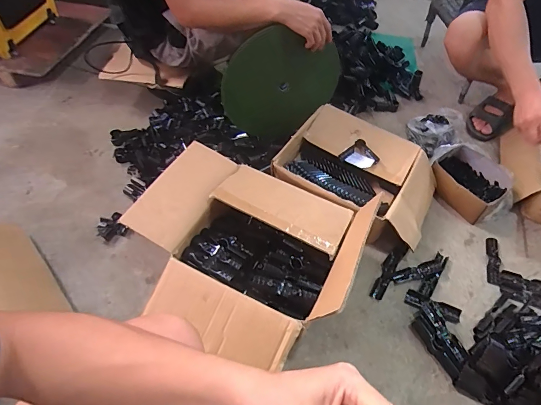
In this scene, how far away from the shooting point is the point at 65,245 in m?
0.927

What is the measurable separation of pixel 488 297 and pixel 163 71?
1.112 metres

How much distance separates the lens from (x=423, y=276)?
878 millimetres

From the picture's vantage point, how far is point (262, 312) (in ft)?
2.351

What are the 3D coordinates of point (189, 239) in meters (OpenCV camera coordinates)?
(-0.176, 0.078, 0.843)

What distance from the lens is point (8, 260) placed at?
0.828m

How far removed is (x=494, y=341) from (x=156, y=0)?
113.0cm

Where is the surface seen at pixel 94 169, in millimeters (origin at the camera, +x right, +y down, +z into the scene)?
(-487, -98, 1064)

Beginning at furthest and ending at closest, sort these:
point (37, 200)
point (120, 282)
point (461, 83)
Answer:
point (461, 83) > point (37, 200) > point (120, 282)

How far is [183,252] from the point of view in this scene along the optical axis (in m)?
0.812

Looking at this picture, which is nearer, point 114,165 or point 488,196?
point 488,196

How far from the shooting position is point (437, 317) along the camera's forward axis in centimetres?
81.7

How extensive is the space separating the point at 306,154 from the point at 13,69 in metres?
0.965

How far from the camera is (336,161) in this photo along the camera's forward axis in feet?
3.236

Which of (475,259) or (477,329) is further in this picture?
(475,259)

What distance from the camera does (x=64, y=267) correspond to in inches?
35.88

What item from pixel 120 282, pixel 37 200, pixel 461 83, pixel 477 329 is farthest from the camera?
pixel 461 83

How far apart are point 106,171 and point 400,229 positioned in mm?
809

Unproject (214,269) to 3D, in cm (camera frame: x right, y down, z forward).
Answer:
(-11.4, 13.8, 79.7)

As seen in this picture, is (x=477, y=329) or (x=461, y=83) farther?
(x=461, y=83)

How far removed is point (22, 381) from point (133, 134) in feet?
2.809

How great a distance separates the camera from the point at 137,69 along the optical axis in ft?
3.658

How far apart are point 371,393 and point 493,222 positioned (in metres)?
0.888
